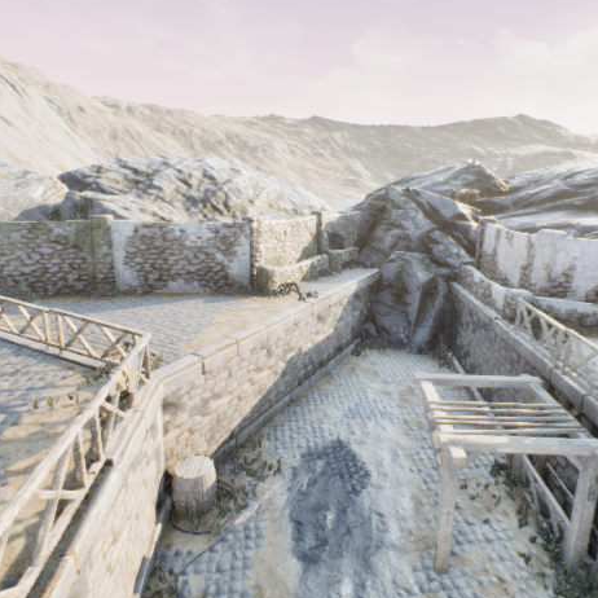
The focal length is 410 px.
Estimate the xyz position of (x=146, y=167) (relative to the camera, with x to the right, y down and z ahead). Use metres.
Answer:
(-9.71, -8.52, 27.17)

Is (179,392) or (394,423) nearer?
(179,392)

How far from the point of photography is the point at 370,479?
11514mm

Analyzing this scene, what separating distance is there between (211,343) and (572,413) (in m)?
9.65

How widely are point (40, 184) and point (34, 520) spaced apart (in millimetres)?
19473

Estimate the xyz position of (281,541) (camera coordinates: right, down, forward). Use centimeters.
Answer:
(-36, 545, 964)

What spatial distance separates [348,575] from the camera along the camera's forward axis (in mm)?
8763

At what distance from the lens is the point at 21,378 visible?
10309mm

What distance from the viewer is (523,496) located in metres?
10.7

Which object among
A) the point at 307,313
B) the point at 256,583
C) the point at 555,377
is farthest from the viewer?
the point at 307,313

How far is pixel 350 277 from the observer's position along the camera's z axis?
21344 millimetres

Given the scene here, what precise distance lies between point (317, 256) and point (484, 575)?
1563cm

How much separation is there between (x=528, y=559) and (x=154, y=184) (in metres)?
24.0

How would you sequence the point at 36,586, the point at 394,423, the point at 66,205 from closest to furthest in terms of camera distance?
the point at 36,586 → the point at 394,423 → the point at 66,205

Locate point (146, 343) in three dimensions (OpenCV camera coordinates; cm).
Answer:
(-333, 97, 950)

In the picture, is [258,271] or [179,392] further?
[258,271]

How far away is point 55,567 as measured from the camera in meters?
5.34

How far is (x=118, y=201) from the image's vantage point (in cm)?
2065

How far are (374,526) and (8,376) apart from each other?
30.8ft

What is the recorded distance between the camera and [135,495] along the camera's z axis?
831 cm

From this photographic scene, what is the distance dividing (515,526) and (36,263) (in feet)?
61.5

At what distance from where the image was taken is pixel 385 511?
10.4 meters
